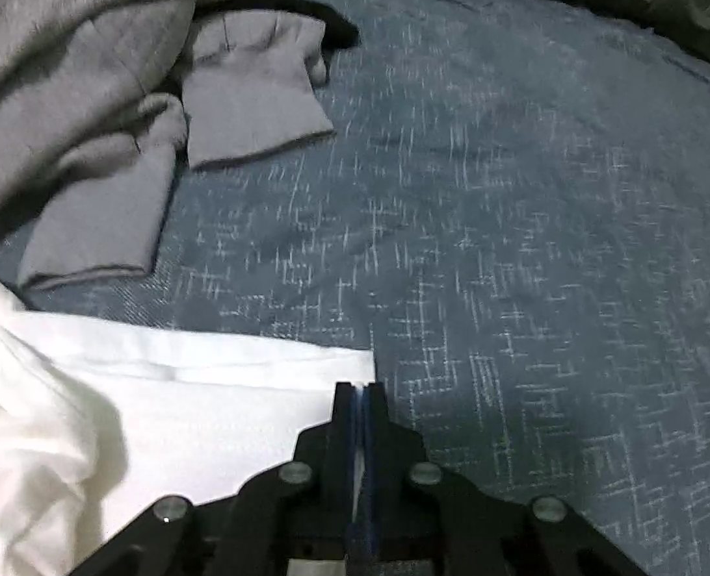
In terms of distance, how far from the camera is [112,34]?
151 millimetres

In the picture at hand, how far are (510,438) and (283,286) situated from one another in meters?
0.101

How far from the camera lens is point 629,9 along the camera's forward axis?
38.1 centimetres

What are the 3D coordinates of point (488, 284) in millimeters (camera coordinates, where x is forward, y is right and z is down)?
(158, 55, -1)

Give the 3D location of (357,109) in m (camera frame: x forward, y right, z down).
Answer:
(0.219, 0.001, -0.105)

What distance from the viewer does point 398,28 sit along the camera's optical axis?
29.4cm

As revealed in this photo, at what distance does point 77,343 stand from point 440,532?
0.134 metres

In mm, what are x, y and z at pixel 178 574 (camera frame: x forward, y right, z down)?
(51, -31, 50)

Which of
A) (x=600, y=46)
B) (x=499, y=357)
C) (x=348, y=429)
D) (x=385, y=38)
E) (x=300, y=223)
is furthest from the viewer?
(x=600, y=46)

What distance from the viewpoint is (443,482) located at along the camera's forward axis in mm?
74

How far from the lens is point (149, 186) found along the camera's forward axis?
17.1 centimetres

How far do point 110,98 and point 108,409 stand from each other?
15.4cm

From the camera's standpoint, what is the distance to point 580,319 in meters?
0.151

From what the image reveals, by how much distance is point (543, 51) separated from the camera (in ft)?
0.986

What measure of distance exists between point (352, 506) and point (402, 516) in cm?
1.0

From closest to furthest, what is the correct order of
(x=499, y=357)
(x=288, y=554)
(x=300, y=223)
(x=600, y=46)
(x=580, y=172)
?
(x=288, y=554) → (x=499, y=357) → (x=300, y=223) → (x=580, y=172) → (x=600, y=46)

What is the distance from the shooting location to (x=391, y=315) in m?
0.148

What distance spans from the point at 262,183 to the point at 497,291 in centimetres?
11.7

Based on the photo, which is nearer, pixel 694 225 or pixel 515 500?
pixel 515 500

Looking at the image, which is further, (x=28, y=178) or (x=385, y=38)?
(x=385, y=38)

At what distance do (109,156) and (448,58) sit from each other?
247mm

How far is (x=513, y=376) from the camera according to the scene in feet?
0.450

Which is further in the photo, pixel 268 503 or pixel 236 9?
pixel 236 9
